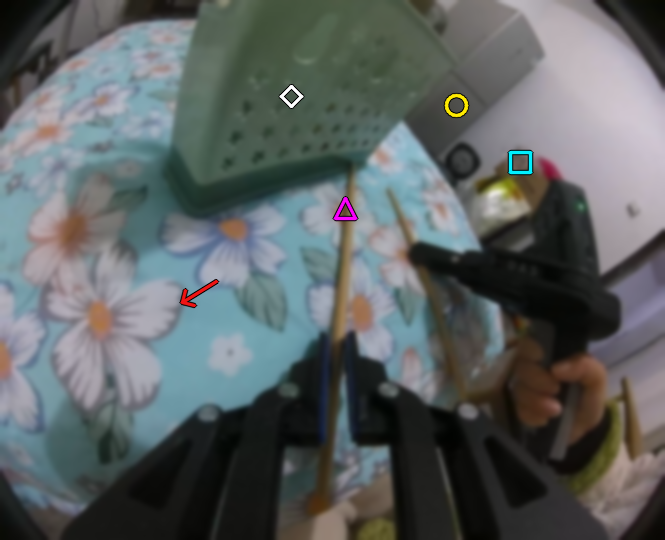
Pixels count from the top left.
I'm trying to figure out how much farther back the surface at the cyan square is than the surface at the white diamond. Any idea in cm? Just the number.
115.8

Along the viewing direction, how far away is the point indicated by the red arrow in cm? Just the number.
9.7

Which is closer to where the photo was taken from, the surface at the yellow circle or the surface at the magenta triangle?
surface at the magenta triangle

